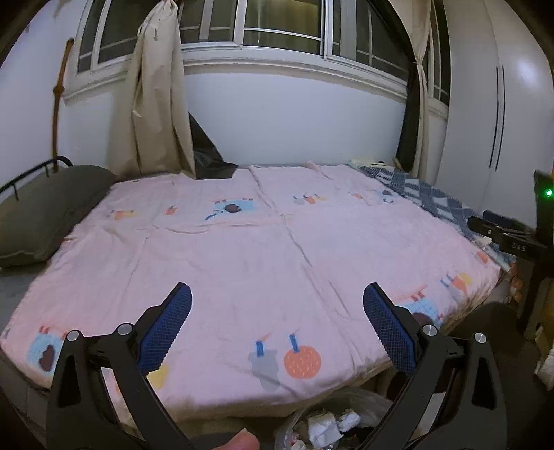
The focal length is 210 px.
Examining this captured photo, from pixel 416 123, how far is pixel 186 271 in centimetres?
137.9

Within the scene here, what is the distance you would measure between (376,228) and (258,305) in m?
0.374

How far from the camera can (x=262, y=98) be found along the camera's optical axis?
88.0 cm

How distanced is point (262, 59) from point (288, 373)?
109.8cm

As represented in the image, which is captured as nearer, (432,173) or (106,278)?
(106,278)

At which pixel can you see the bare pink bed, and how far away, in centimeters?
[242, 242], 43.7 centimeters

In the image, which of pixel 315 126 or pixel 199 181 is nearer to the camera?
pixel 199 181

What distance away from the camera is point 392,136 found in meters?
1.140

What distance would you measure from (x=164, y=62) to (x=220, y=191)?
585mm

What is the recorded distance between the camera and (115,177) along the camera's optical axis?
68.2 cm

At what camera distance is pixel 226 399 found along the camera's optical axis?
0.552ft

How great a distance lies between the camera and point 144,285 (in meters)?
0.303

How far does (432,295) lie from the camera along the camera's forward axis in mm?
301

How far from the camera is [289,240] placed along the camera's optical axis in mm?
449

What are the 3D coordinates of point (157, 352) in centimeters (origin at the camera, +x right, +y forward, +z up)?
(-4.7, 6.4, -5.1)

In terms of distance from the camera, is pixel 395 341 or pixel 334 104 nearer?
pixel 395 341

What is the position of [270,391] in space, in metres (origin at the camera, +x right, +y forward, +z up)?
(-0.006, 0.181, -0.181)

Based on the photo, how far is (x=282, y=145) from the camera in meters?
1.023
